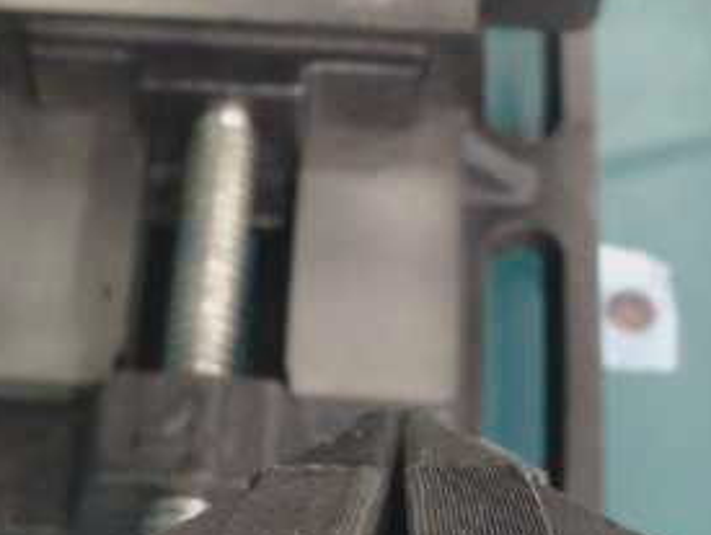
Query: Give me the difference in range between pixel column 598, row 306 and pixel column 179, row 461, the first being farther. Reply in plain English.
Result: The depth of pixel column 598, row 306 exceeds that of pixel column 179, row 461 by 6.4 cm.
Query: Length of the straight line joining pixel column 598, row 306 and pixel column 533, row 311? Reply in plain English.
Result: The straight-line distance between pixel column 598, row 306 and pixel column 533, row 311 is 1.4 cm.
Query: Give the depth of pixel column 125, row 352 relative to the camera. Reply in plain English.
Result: Pixel column 125, row 352 sits 31.4 cm from the camera.
